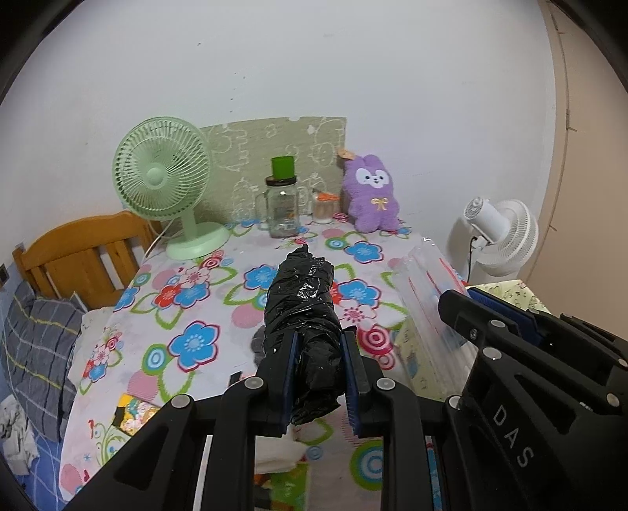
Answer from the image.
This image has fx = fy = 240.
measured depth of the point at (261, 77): 44.6 cm
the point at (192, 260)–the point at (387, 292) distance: 41.6 cm
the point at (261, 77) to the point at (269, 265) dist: 48.1 cm
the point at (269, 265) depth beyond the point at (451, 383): 35.5 cm
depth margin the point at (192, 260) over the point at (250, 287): 8.0 cm
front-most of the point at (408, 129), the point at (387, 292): The point at (387, 292)
